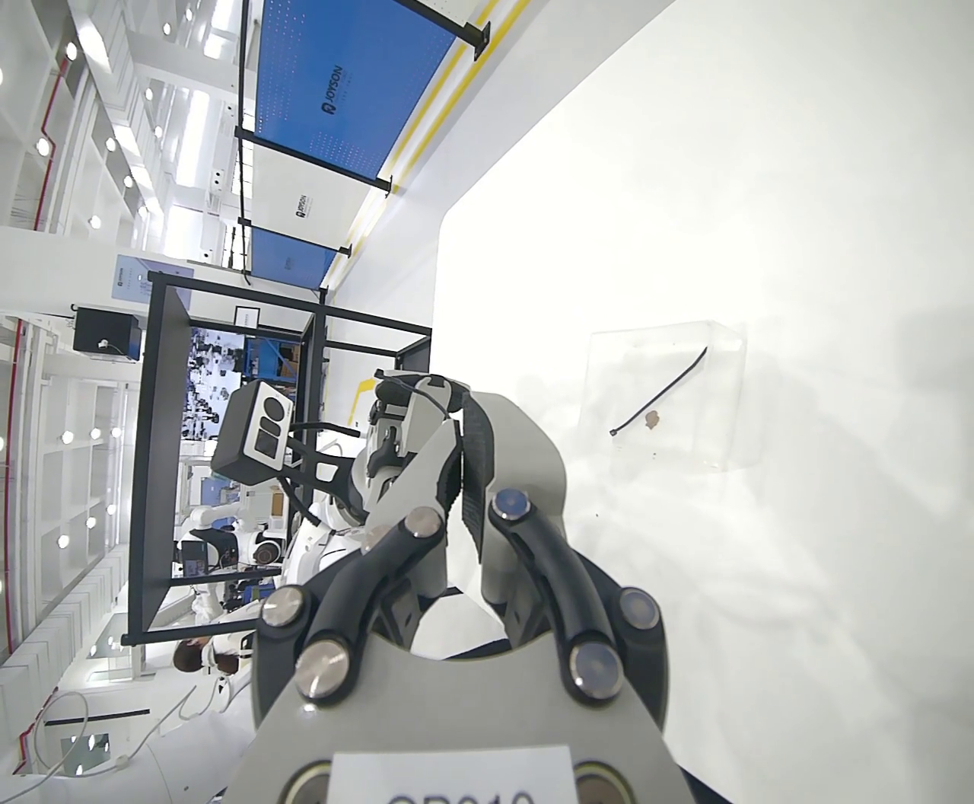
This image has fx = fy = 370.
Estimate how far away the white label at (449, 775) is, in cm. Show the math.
True span ≈ 3.3 cm
Opposite edges: (331, 775), (573, 775)
Apparent span = 573 − 331 = 242 px
Depth = focal length × true span / apparent span = 370 × 3.3 / 242 = 5.0 cm
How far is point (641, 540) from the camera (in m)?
0.29
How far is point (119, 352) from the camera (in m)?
3.05
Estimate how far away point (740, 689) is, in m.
0.22
